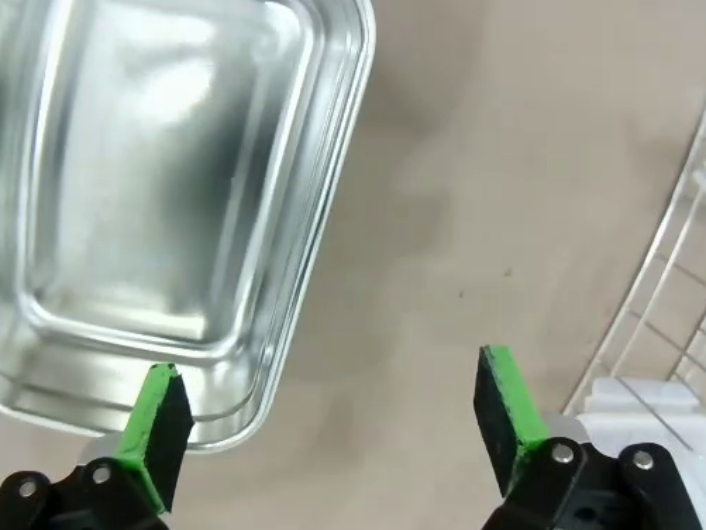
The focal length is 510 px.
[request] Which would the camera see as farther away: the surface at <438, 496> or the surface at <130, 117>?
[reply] The surface at <438, 496>
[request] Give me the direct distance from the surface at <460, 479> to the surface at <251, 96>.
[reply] Approx. 9.8 inches
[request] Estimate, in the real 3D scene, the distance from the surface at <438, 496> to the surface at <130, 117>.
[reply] Approx. 10.7 inches
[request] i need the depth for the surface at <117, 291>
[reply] Approx. 8.5 inches
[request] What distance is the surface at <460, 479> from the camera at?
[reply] Approx. 11.6 inches
